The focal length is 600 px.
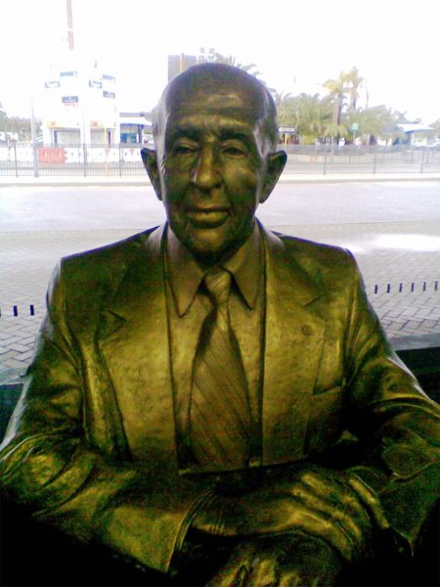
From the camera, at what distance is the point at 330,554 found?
123 cm

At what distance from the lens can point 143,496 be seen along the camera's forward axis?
132 cm

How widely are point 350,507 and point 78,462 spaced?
0.61 m

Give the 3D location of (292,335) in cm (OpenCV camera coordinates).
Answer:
(19, 11, 157)

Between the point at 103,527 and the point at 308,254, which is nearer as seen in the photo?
the point at 103,527

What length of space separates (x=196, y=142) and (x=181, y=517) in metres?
0.84

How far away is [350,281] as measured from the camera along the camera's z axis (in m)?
1.72

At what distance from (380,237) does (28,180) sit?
13.5 metres

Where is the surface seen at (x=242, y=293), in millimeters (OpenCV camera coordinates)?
(57, 1, 1570)

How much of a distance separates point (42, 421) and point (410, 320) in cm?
460

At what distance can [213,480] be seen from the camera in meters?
1.56

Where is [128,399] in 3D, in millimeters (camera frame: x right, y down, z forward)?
(-229, 265, 1504)

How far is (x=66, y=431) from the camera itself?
1.47 meters

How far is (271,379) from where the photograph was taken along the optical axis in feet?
5.03

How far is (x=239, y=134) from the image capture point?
1409 millimetres

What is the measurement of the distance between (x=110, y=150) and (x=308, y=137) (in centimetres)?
1961

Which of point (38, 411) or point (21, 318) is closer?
point (38, 411)

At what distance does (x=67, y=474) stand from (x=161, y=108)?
899mm

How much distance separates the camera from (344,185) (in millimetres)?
19375

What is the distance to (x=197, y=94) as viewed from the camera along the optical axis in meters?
1.41

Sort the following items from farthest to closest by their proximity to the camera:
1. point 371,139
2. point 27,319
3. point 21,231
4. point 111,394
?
point 371,139 > point 21,231 > point 27,319 > point 111,394

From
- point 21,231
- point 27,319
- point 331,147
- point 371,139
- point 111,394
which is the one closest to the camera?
point 111,394

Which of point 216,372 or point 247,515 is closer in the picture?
point 247,515
